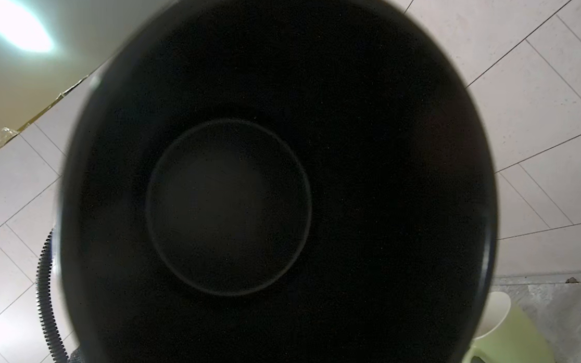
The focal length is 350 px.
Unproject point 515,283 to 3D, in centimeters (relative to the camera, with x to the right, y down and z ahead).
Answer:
(42.2, 18.1, 63.9)

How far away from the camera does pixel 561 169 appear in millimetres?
468

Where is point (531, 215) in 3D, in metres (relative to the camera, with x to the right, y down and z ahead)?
(0.373, 0.051, 0.538)

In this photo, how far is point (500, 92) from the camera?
47.2cm

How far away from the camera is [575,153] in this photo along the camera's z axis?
0.445 meters

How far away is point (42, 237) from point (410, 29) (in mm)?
865

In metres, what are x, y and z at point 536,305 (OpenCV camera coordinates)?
(0.415, 0.196, 0.570)

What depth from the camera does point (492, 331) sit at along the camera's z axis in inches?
17.51

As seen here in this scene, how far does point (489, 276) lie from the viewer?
0.074m

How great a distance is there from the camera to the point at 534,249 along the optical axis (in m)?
0.569

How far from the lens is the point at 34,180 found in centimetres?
75.5

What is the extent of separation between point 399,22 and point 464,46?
0.466 meters

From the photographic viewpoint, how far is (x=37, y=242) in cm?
72.7

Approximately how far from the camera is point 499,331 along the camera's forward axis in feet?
1.450
